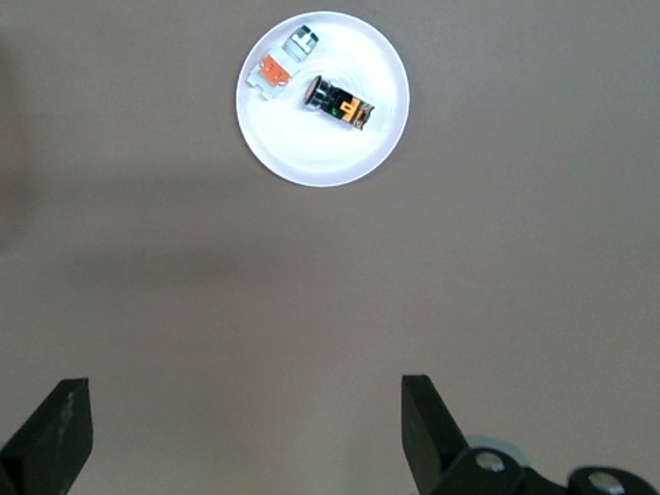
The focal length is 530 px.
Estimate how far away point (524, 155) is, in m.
0.58
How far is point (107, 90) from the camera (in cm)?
58.2
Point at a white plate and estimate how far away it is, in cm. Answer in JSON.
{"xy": [312, 149], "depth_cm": 58.8}
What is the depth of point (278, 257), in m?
0.61
